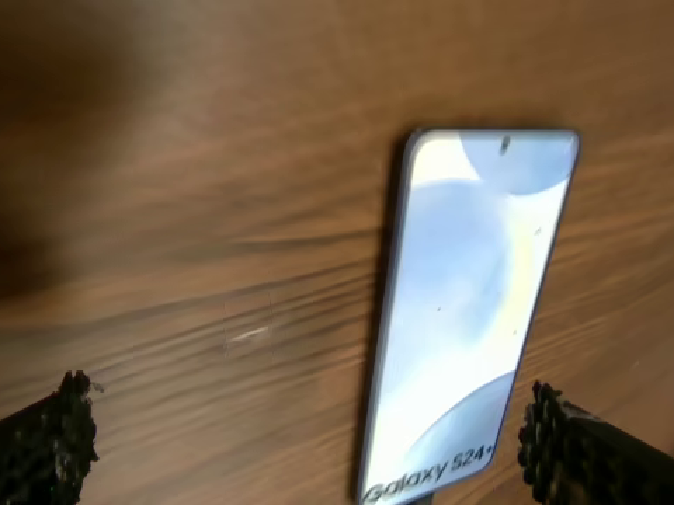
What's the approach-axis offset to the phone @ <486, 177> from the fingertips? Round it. Roughly 7 cm ahead of the tips.
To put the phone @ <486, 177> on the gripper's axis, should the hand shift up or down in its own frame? Move up.
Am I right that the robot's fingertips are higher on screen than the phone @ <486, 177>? No.
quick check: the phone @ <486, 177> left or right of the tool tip Going by the photo, right.
